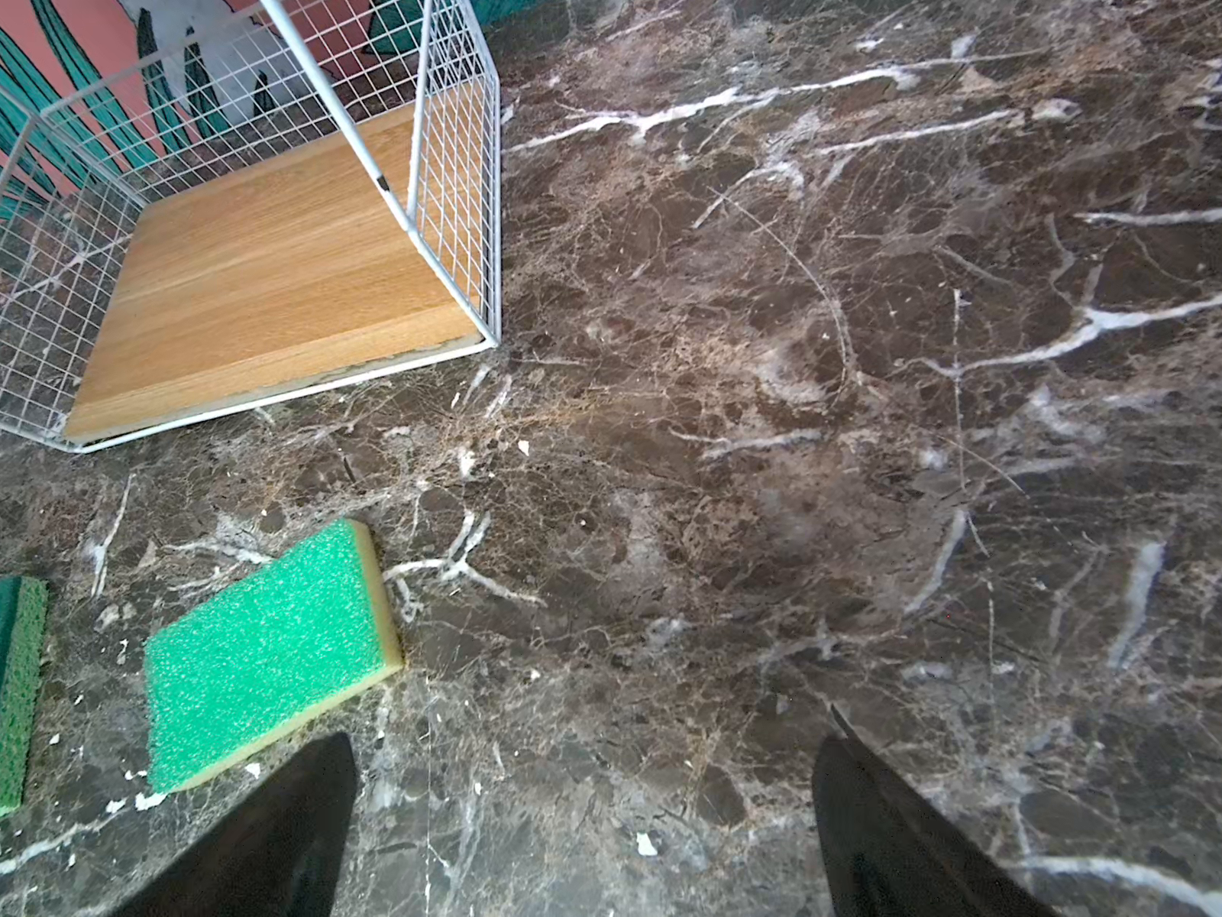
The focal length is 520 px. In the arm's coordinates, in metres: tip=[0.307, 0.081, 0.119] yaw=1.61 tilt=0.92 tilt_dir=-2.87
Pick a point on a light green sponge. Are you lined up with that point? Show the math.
Light green sponge: pixel (265, 650)
Spot straight below the gripper: (660, 744)
Gap right in the picture ≈ -0.171 m
Gap up in the picture ≈ 0.036 m
Picture right, in the arm's axes = (cos(yaw), sin(yaw)) = (cos(1.61), sin(1.61)) = (-0.039, 0.999)
Picture up, in the arm's axes = (-sin(yaw), cos(yaw)) = (-0.999, -0.039)
Move = gap right * picture right + gap up * picture up = -0.171 * (-0.039, 0.999) + 0.036 * (-0.999, -0.039) = (-0.029, -0.172) m
Goal = tip + move = (0.307, 0.081) + (-0.029, -0.172) = (0.278, -0.091) m
Length of the move = sqrt((-0.029)^2 + (-0.172)^2) = 0.174 m
Lined up (within 0.02 m)? 0.174 >= 0.02, so no
